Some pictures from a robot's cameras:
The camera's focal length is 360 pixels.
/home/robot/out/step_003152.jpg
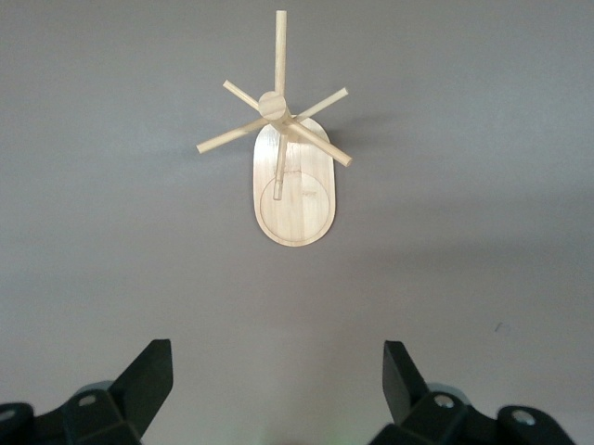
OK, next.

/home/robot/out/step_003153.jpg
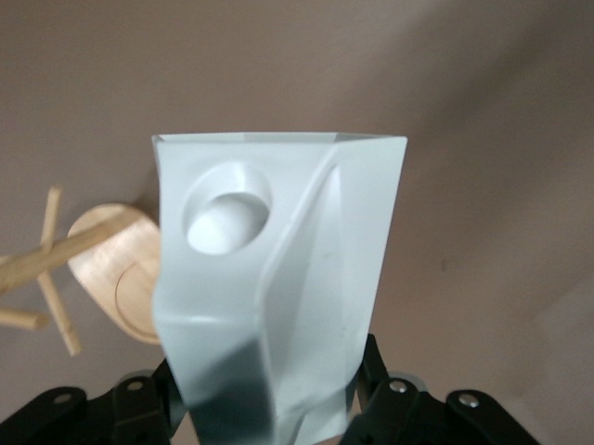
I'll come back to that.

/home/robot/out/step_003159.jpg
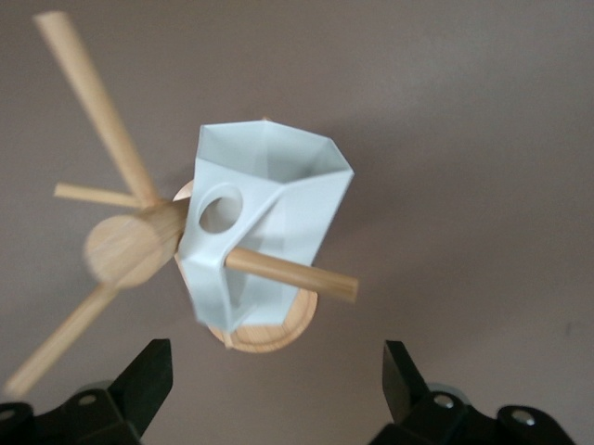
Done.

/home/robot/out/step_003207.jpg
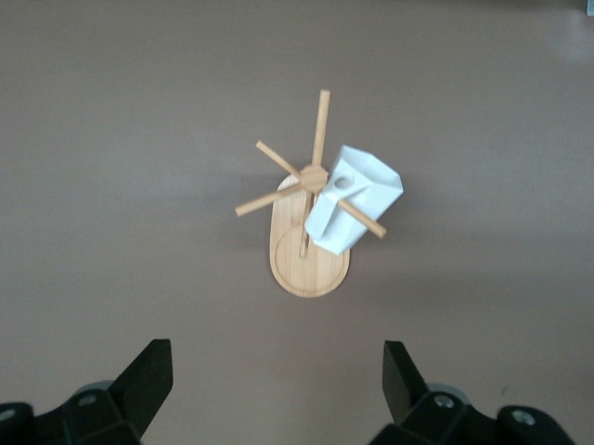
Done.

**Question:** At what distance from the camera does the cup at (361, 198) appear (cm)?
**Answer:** 36.6

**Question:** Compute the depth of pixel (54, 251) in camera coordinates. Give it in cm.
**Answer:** 64.0

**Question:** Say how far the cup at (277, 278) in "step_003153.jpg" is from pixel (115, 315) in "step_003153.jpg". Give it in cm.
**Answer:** 50.4

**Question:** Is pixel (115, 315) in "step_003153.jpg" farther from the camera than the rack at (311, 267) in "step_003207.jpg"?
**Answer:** No.

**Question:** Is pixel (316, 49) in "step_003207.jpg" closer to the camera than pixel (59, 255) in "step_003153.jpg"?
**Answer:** No.

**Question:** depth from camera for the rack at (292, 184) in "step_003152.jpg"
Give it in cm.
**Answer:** 60.4

